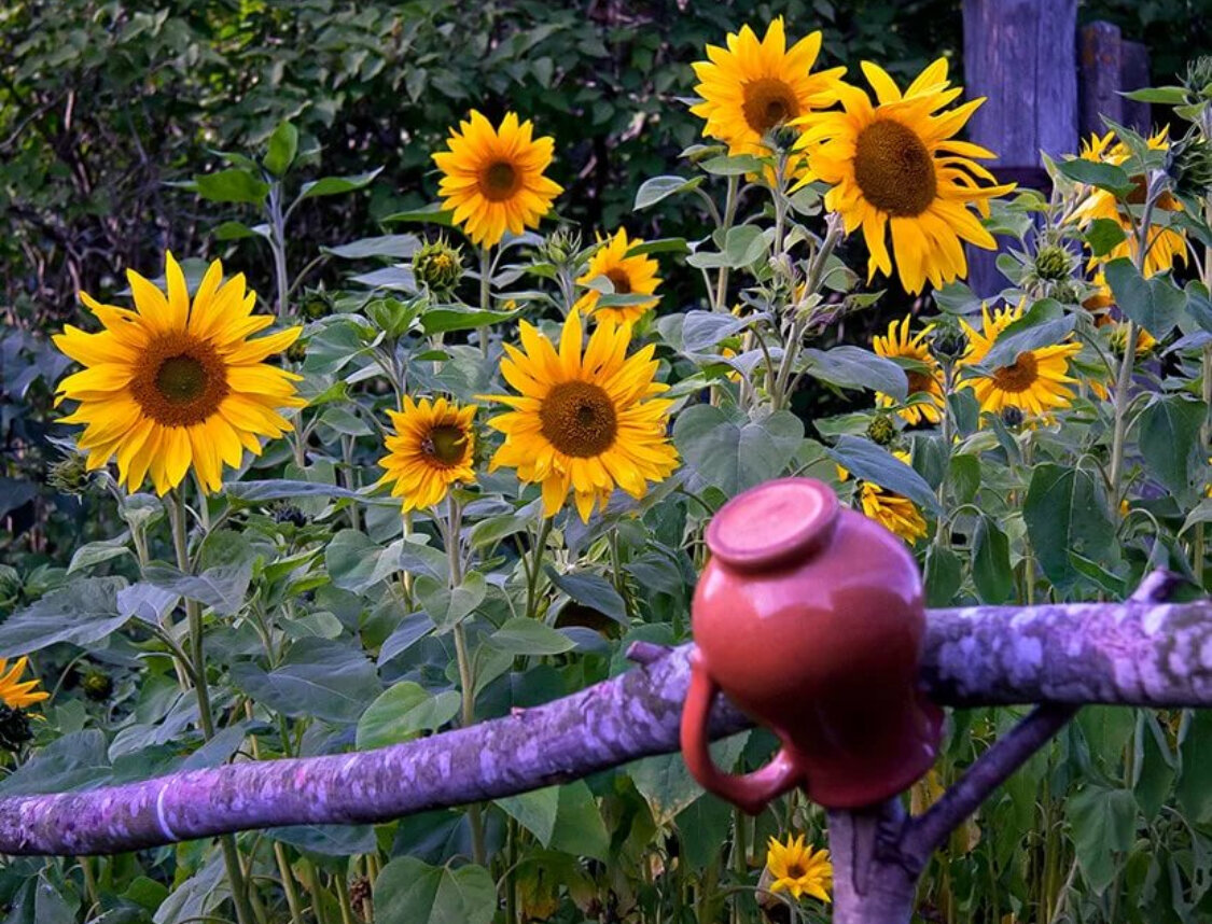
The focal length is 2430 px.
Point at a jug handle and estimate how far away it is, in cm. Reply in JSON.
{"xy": [704, 761], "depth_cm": 148.9}
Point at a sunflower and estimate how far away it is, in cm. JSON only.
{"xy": [178, 379], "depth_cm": 232.3}
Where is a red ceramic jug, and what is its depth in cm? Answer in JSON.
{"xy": [810, 648], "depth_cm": 144.6}
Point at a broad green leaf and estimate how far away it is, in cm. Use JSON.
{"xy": [312, 681], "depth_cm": 225.8}
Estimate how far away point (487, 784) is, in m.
1.70
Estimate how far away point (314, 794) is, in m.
1.80
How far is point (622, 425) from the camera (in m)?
2.31
